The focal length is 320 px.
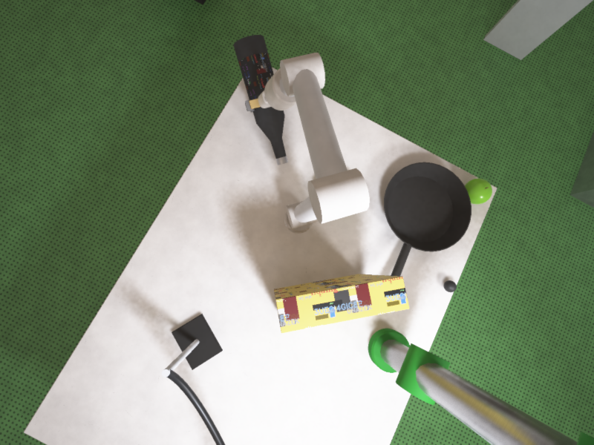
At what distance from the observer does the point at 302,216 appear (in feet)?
2.033

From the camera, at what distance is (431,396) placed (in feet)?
1.805

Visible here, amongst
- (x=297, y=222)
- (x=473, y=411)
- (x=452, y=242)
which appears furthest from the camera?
(x=452, y=242)

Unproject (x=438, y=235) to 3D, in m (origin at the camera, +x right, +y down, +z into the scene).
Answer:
(0.387, 0.036, 0.864)

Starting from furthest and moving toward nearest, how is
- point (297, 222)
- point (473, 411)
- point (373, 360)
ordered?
point (373, 360)
point (297, 222)
point (473, 411)

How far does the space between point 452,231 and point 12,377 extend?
186.3cm

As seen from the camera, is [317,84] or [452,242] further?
[452,242]

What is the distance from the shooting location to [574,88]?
1844 millimetres

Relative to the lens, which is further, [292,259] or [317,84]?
[292,259]

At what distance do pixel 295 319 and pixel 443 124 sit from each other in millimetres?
1610

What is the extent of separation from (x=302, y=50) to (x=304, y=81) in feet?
4.706

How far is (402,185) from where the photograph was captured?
876 millimetres

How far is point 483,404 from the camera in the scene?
440 mm

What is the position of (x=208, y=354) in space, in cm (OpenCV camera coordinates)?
(-21.3, 31.7, 76.0)

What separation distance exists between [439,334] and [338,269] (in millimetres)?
1042

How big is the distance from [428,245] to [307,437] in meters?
0.568

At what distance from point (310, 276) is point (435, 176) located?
44.2cm

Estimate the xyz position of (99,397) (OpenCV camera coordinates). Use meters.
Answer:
(-0.463, 0.409, 0.740)

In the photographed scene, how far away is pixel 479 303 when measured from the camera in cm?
161.0

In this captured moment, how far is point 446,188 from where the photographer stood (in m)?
0.881

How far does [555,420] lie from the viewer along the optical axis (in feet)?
5.109

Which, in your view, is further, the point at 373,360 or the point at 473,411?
the point at 373,360

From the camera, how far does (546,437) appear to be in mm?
355
